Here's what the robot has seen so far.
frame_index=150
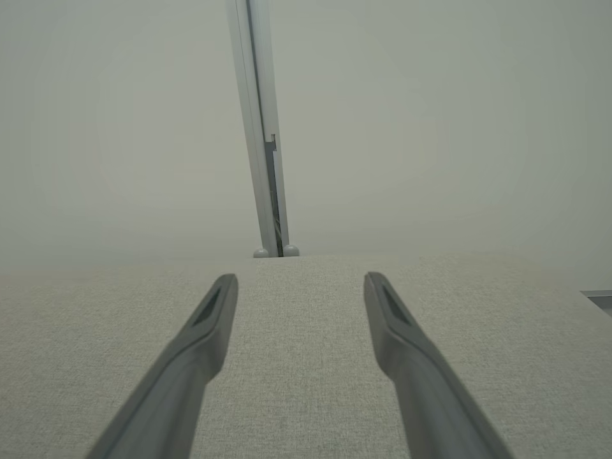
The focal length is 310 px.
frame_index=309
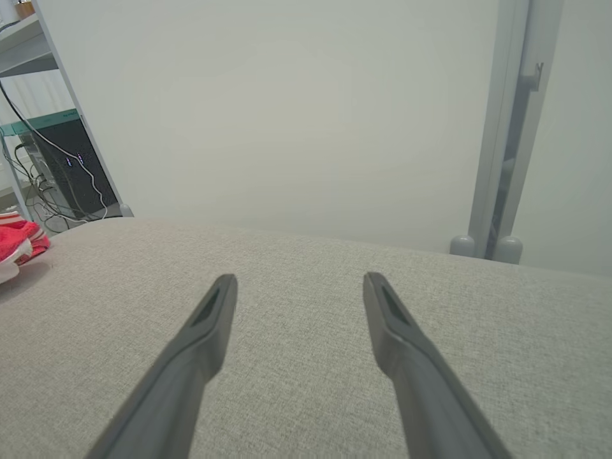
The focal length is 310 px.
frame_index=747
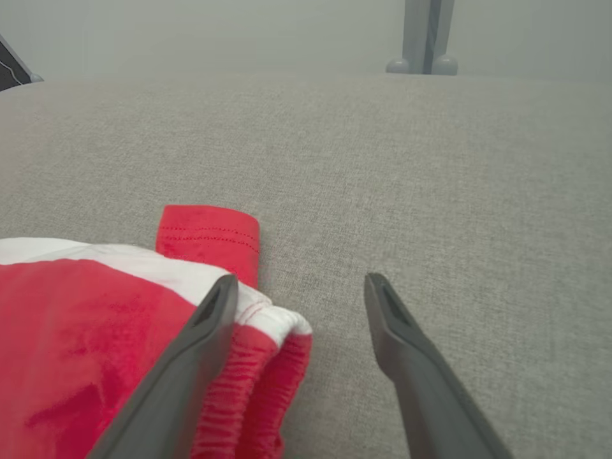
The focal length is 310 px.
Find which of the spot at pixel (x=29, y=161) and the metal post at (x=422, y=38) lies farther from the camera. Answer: The metal post at (x=422, y=38).
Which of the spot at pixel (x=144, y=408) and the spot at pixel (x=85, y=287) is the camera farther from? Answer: The spot at pixel (x=85, y=287).
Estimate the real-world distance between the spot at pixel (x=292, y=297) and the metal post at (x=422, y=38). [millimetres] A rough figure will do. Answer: 529 millimeters.
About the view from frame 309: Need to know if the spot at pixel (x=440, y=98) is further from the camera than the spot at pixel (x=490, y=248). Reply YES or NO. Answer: NO.
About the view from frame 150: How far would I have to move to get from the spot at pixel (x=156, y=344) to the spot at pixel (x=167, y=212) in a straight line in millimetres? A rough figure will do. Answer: 509 millimeters.
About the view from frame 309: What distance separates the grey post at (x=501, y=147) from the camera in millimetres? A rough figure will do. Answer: 487 millimeters.
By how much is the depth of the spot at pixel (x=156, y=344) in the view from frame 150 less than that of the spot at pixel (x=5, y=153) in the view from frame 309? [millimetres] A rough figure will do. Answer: 1092 millimeters.
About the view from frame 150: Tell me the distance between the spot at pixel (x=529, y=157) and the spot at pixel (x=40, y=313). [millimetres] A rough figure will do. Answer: 890 millimeters.
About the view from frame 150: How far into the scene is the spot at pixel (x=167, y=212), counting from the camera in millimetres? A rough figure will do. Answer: 736 millimeters.
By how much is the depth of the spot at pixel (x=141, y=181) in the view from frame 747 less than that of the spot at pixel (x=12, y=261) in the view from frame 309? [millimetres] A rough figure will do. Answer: 92 millimeters.
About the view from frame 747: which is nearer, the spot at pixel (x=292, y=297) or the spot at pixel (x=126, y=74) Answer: The spot at pixel (x=292, y=297).
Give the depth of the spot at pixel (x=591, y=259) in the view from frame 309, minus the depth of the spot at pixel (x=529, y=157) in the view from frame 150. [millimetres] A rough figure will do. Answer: -189 millimeters.
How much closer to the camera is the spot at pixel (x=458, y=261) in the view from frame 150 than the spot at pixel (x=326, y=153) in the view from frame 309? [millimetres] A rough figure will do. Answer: 179 millimeters.
